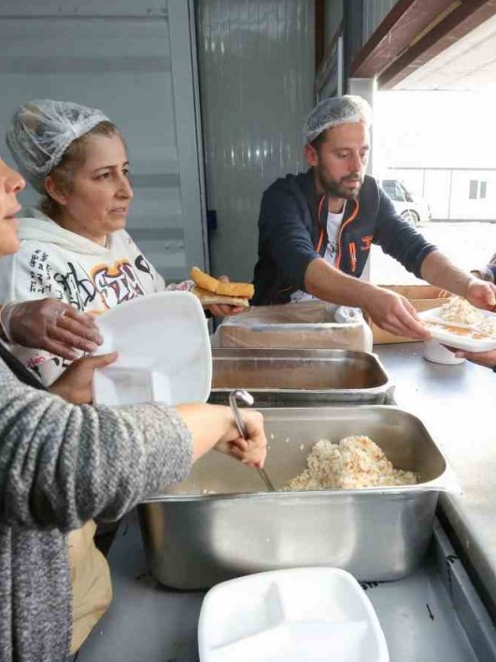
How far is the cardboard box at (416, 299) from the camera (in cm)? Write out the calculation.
Edges: (373, 343), (450, 295)
Real span ≈ 41.7 cm
Apparent span = √((450 - 373)² + (343 - 295)²) = 91 px
Focal length ≈ 540 px
Distance = focal length · real span / apparent span = 540 · 41.7 / 91 = 247.5 cm
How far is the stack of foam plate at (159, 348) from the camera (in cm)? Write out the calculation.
Edges: (97, 351), (211, 351)
Real span ≈ 25.2 cm
Apparent span = 211 - 97 = 114 px
Distance = focal length · real span / apparent span = 540 · 25.2 / 114 = 119.4 cm
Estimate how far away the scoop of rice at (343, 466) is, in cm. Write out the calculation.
Edges: (285, 484), (416, 479)
Real span ≈ 31.5 cm
Apparent span = √((416 - 285)² + (484 - 479)²) = 131 px
Distance = focal length · real span / apparent span = 540 · 31.5 / 131 = 129.8 cm
